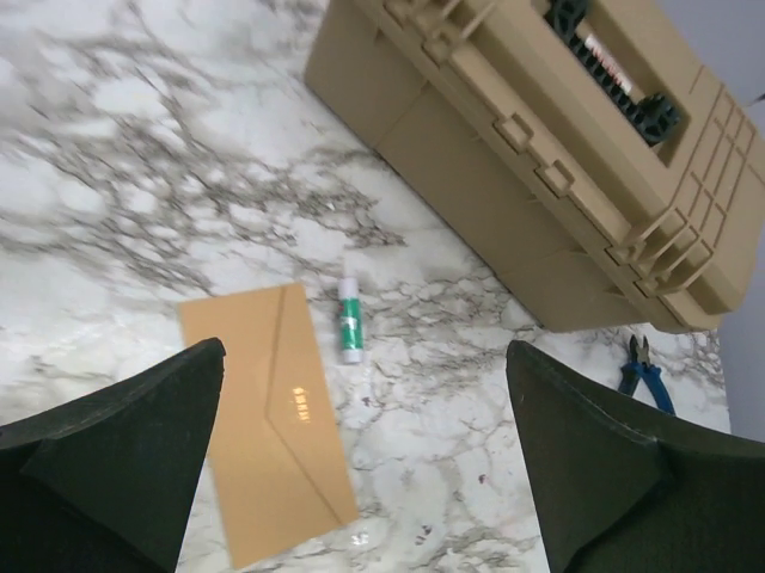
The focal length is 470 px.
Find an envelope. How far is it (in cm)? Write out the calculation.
Pixel: (280, 472)
Edge pixels: (242, 294), (296, 545)
Size in pixels = sqrt((296 - 242)**2 + (545 - 294)**2) = 257 px
Actual size ~ 21.9 cm
Distance = focal length * actual size / size in pixels = 470 * 21.9 / 257 = 40.1 cm
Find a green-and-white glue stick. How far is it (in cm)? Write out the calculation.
Pixel: (352, 334)
Edge pixels: (348, 277), (353, 363)
Size in pixels = sqrt((353 - 348)**2 + (363 - 277)**2) = 86 px
Actual size ~ 8.2 cm
Distance = focal length * actual size / size in pixels = 470 * 8.2 / 86 = 44.8 cm
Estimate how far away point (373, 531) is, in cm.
42.4
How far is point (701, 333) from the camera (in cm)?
70.8
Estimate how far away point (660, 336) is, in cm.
66.4
